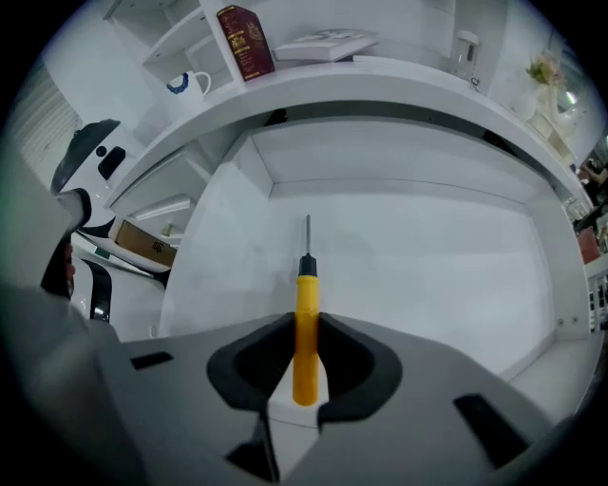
What distance separates the screwdriver at 306,327 from the camera? (in meters)
0.098 m.
The spot at pixel 203,129 vs the open white drawer at 428,256: is the first one nearer the camera? True or false?
True.
So which is further, the spot at pixel 378,300 or the spot at pixel 190,195?
The spot at pixel 190,195.
Guess how far the spot at pixel 302,369 is from the lens. (in meters)
0.086 m.
Compute the depth of the spot at pixel 425,282 in camera coordinates. (in meters)
0.114 m.
Measured from the camera, is the spot at pixel 220,289 farther than the spot at pixel 263,153? True or false?
False.
